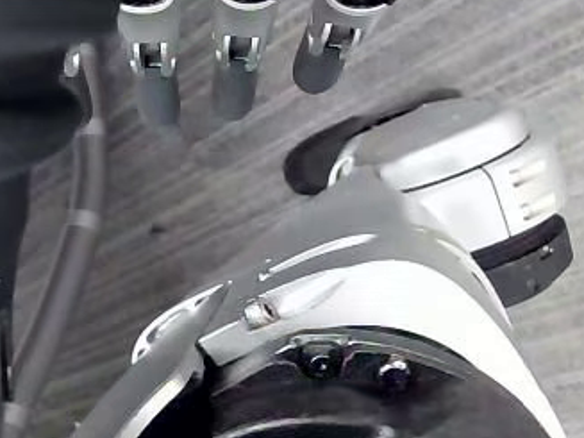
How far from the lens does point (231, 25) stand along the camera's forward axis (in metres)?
0.173

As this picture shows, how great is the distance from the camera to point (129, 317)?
76.8 centimetres

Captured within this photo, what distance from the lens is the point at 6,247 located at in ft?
0.217

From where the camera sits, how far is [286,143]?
0.649 m

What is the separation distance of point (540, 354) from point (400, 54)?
36.2 centimetres

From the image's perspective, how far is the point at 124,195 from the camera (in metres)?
0.720

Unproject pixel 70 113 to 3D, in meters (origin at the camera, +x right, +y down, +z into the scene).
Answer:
(-0.029, -0.014, 0.069)

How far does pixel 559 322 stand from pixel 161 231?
0.470 m

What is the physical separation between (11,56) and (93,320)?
2.632 ft

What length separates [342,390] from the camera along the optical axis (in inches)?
4.36

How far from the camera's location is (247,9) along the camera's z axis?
0.539 feet

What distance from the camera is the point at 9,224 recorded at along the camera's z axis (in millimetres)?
65

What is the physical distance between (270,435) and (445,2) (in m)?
0.569

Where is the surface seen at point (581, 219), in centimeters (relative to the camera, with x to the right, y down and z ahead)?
(28.0, 0.3, 61.9)

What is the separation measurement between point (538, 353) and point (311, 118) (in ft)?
1.184

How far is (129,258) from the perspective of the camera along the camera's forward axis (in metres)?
0.742

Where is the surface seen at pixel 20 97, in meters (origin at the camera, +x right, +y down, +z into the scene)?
(-0.032, -0.015, 0.061)

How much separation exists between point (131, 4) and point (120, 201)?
607mm
